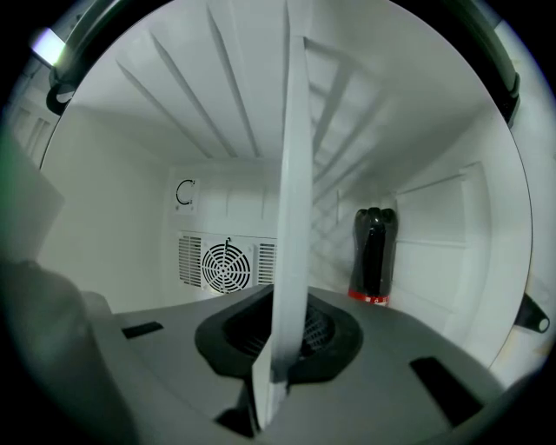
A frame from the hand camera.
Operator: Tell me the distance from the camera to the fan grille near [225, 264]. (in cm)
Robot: roughly 18.5 centimetres
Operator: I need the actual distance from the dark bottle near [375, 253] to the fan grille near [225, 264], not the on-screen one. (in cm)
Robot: roughly 21.3 centimetres
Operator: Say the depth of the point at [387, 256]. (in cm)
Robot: roughly 14.3 centimetres
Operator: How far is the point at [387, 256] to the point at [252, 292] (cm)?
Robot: roughly 17.0 centimetres
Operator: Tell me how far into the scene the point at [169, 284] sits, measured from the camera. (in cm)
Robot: roughly 18.6 centimetres
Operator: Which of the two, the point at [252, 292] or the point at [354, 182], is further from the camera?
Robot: the point at [354, 182]
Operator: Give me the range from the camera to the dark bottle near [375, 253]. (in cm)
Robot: roughly 14.8 centimetres
